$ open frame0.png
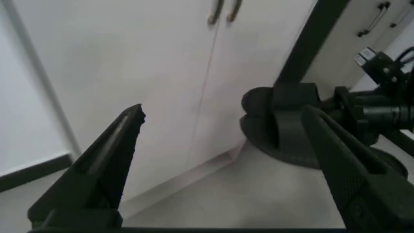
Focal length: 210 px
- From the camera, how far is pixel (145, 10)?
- 20.4 centimetres
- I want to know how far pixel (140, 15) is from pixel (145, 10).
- 0.7 centimetres
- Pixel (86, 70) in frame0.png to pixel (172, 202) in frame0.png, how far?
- 57.2 centimetres
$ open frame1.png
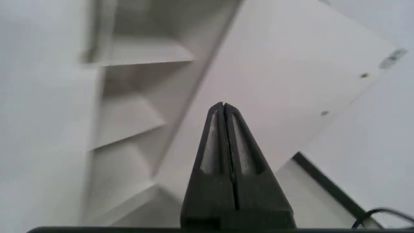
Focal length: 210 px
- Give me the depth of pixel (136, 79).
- 38.4 centimetres
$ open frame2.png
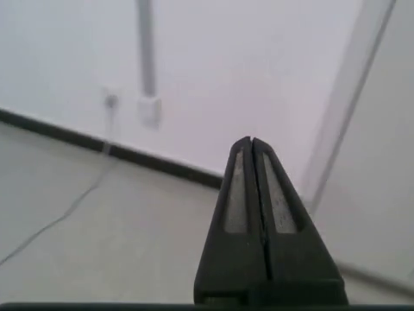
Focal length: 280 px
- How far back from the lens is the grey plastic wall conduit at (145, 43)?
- 73.5 centimetres
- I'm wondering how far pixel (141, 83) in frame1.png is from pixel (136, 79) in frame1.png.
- 1.0 centimetres
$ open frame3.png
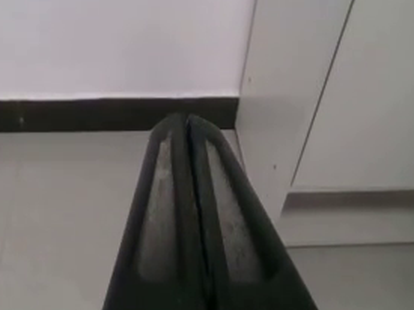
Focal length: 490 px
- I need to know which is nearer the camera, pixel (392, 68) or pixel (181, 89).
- pixel (392, 68)
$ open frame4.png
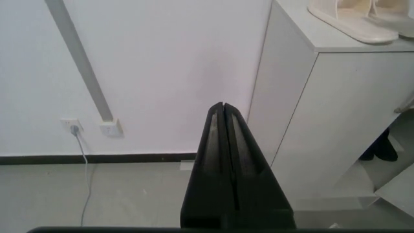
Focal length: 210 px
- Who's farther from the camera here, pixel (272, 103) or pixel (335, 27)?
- pixel (272, 103)
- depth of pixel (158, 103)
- 69.1 centimetres
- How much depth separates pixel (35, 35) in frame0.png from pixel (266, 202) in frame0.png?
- 58.6 centimetres
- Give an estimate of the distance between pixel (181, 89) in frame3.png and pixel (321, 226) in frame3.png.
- 27.6 centimetres
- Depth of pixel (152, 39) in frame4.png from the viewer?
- 54.1 centimetres
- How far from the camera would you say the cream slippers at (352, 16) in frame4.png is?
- 33.3 centimetres
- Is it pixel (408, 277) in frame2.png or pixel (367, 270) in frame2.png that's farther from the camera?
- pixel (367, 270) in frame2.png
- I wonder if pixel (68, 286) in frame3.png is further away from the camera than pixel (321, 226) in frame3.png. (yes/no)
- no
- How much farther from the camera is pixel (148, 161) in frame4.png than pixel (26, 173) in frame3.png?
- 22.1 centimetres
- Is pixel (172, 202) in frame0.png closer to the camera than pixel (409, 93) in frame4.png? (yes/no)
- no
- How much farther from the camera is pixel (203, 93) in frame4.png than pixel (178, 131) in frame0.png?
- 30.1 centimetres
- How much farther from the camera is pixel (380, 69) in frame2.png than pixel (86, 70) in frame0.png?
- 15.8 centimetres
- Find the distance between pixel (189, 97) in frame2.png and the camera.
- 78.3 centimetres
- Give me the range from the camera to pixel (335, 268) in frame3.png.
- 65.9 centimetres
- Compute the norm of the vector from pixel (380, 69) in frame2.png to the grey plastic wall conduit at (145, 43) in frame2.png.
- 56.6 centimetres
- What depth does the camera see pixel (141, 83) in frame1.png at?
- 38.8 centimetres
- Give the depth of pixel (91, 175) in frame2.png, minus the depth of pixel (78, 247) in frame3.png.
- 32.3 centimetres
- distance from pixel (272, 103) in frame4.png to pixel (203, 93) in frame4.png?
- 23.9 centimetres
